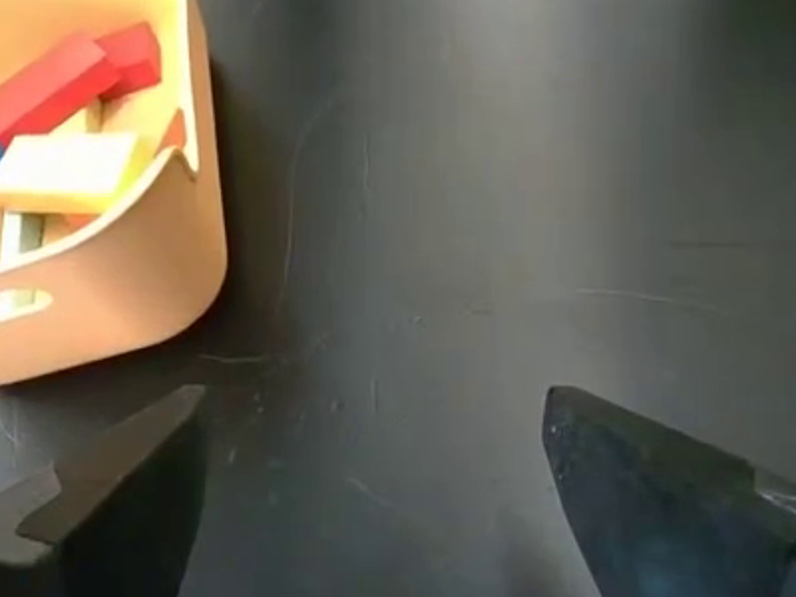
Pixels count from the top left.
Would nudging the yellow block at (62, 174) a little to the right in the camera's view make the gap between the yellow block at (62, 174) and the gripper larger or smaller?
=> smaller
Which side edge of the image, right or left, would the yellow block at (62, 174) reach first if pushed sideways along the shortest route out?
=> left
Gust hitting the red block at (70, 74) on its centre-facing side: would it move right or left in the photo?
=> left
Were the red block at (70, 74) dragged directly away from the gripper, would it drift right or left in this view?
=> left
